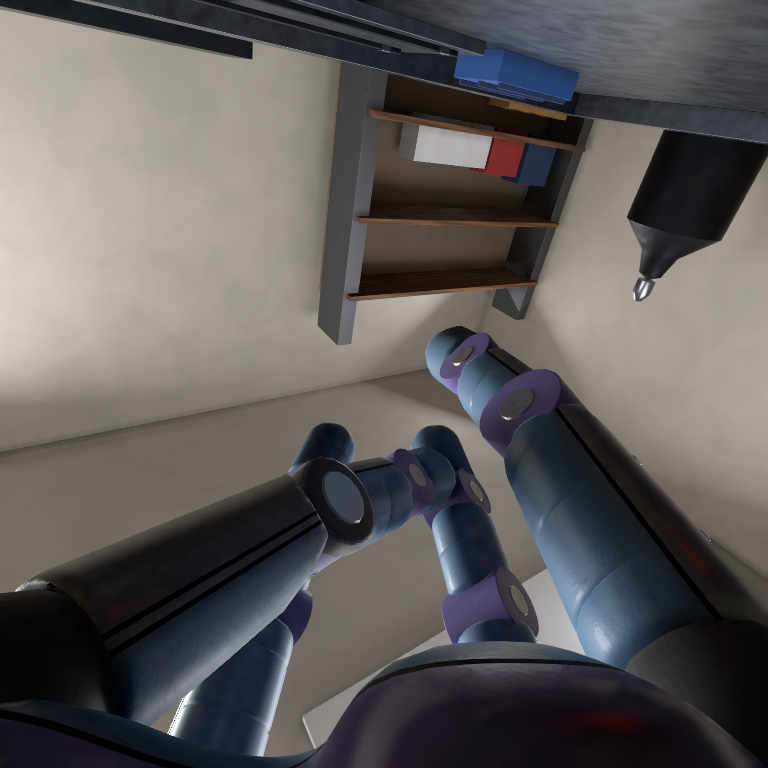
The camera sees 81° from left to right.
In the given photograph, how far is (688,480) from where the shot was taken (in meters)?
2.91

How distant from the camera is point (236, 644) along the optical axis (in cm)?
6.7

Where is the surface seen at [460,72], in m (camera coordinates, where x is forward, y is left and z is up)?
(1.278, -0.218, 0.887)

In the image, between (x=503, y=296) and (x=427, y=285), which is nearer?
(x=427, y=285)

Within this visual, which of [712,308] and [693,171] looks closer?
[693,171]

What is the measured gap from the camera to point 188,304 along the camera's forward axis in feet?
8.72

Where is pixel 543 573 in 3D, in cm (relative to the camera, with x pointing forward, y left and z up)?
(238.3, -84.6, -100.6)

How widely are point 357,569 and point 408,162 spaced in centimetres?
236.8

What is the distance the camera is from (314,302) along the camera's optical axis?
10.231ft

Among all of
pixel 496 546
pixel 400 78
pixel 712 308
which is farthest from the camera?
pixel 712 308

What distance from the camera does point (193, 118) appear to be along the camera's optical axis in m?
2.19

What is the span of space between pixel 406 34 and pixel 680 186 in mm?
1415

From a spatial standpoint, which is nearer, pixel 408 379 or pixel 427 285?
pixel 427 285

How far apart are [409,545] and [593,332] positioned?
2.05 meters

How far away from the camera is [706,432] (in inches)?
109.18

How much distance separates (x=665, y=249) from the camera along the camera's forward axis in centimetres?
198.5

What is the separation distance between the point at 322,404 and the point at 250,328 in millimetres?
799

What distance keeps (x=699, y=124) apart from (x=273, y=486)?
2051 millimetres

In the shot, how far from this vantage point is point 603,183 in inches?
119.52

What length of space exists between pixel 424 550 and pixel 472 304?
2.34 meters

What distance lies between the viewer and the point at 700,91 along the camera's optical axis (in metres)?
1.24

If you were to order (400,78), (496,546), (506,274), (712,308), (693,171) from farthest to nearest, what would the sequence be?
1. (506,274)
2. (712,308)
3. (400,78)
4. (693,171)
5. (496,546)

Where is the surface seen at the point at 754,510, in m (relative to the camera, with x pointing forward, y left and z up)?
(2.632, -2.171, -0.741)
